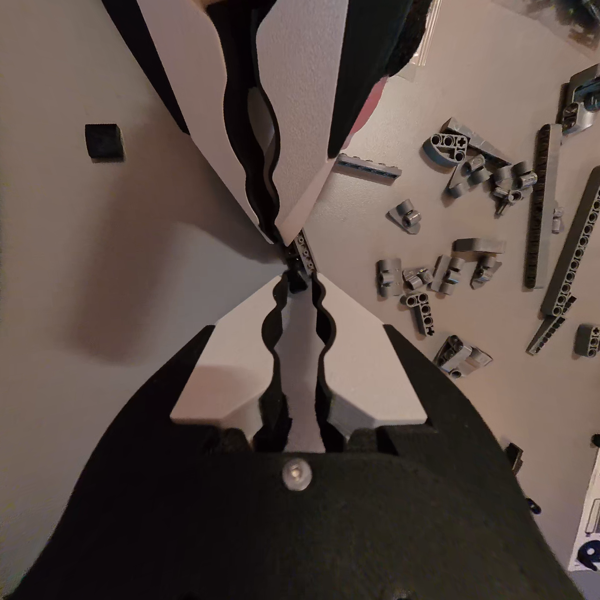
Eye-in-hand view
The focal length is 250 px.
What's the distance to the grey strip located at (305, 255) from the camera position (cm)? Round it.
about 16 cm
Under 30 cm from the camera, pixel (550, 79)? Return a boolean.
true
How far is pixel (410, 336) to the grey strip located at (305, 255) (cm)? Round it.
about 9 cm
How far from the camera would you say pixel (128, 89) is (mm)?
about 139 mm
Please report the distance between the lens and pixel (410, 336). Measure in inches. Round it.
about 7 in
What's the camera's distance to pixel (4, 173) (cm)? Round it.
about 14 cm
